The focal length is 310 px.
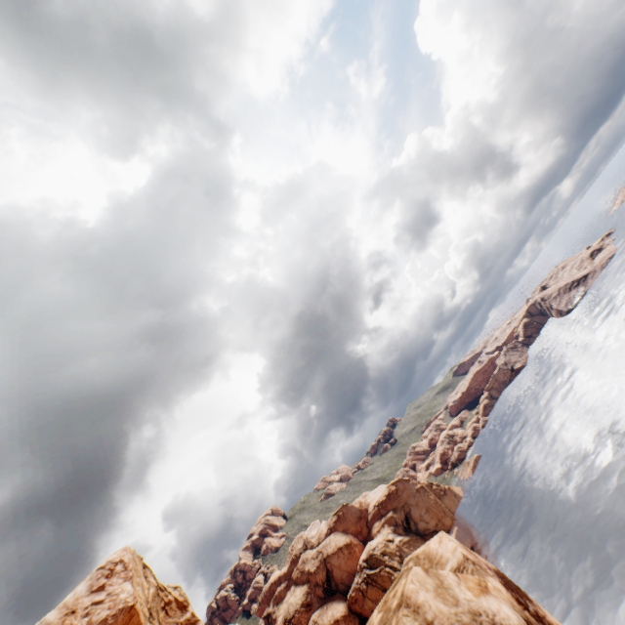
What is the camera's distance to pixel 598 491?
48094 mm

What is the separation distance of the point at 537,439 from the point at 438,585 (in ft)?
319

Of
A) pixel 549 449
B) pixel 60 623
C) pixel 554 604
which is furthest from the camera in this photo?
pixel 549 449

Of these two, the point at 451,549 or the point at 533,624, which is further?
the point at 451,549

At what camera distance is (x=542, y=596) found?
147ft

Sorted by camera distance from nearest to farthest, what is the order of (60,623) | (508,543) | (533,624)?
(533,624) → (60,623) → (508,543)

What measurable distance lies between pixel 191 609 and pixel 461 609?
50381mm

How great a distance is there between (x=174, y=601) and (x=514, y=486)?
73.9m

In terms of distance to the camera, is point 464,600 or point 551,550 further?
point 551,550

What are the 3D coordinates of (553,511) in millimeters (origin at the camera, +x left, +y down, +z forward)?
(-42271, 34897, 54875)

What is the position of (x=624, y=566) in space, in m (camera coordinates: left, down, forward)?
(-36.57, 29.82, 36.62)

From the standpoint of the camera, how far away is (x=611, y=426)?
55.1m

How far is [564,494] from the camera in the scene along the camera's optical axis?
54.8m

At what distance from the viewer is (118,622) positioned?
93.0 ft

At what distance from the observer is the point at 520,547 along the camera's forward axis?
2231 inches

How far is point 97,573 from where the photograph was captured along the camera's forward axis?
3188cm

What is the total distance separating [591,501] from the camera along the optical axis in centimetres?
4809

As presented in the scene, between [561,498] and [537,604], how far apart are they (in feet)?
239

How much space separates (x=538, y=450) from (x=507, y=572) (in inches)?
1167

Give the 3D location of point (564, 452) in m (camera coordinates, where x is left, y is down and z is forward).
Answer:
(-51.02, 28.32, 63.16)

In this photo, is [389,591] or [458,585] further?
[389,591]

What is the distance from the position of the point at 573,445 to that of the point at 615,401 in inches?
449

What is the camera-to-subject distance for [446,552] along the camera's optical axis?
3857mm
